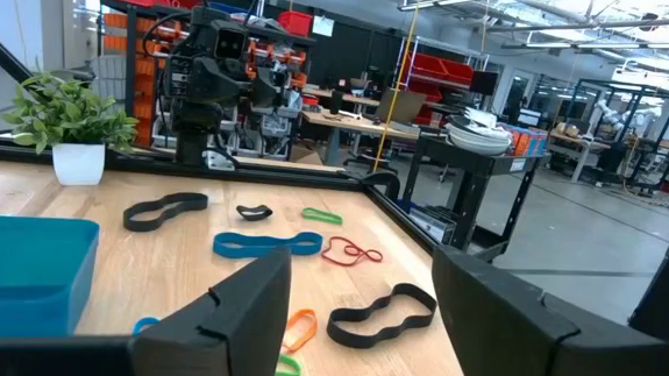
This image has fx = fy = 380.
[request] Which one is more distant from the lens: the spot at pixel (439,200) or the spot at pixel (584,93)?
[reply] The spot at pixel (584,93)
[request] What's the depth to the spot at pixel (484,252)?
[reply] 2.19 m
[request] Let me know the depth of the spot at pixel (630,234).
[reply] 3.84 m
